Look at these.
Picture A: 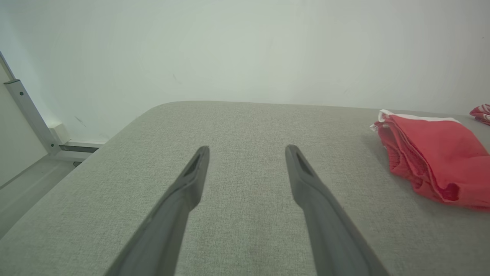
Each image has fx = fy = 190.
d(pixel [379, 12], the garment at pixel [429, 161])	51.5 cm.
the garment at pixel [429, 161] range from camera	21.2 cm.
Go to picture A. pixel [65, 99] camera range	70.8 cm.
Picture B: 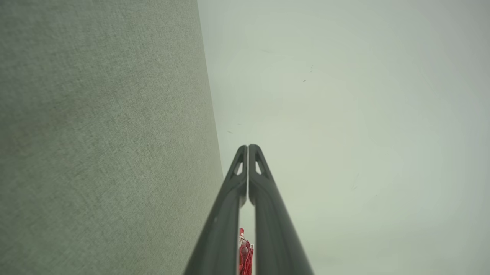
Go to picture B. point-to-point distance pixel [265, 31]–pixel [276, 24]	3.1 cm.
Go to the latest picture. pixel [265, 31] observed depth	41.6 cm.
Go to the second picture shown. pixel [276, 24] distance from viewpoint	42.0 cm.
